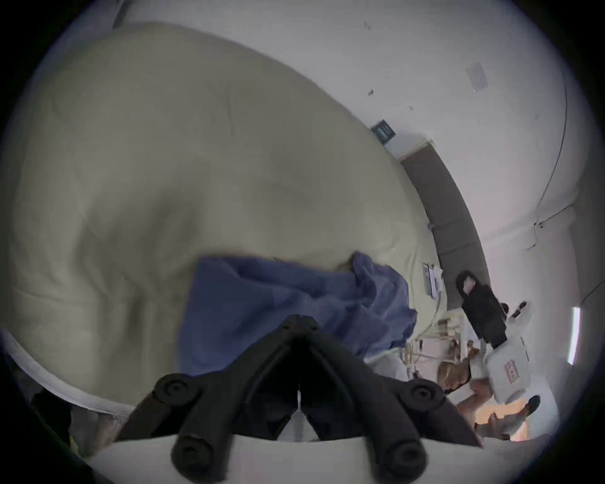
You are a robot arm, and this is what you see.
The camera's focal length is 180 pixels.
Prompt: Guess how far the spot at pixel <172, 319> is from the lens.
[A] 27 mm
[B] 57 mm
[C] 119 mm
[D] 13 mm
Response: [C] 119 mm

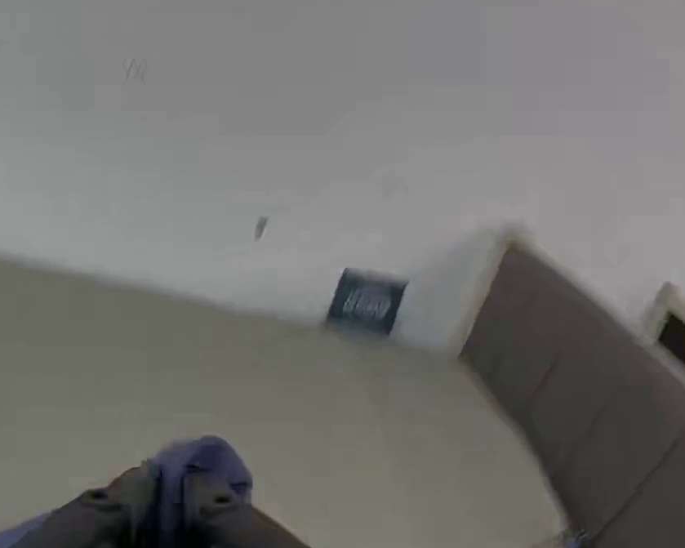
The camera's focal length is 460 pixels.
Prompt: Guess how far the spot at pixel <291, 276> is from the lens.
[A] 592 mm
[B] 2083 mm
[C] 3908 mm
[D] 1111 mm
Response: [D] 1111 mm

